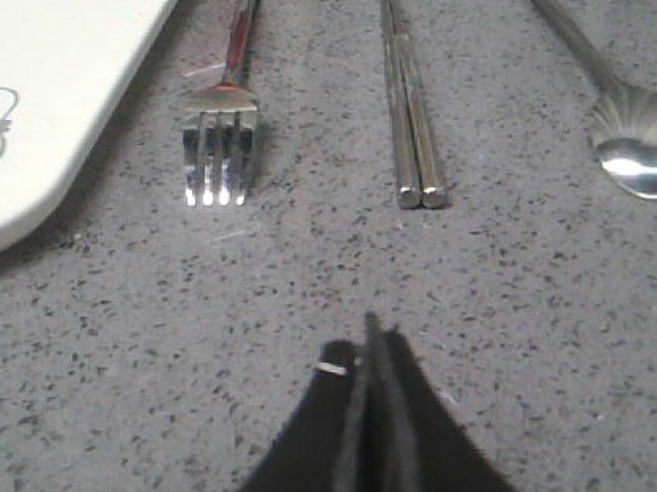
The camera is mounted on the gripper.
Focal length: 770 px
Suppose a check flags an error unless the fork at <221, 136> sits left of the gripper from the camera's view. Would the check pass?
yes
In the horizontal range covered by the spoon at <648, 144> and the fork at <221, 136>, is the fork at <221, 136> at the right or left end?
left
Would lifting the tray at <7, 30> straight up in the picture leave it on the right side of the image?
no
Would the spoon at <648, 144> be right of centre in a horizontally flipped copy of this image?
no
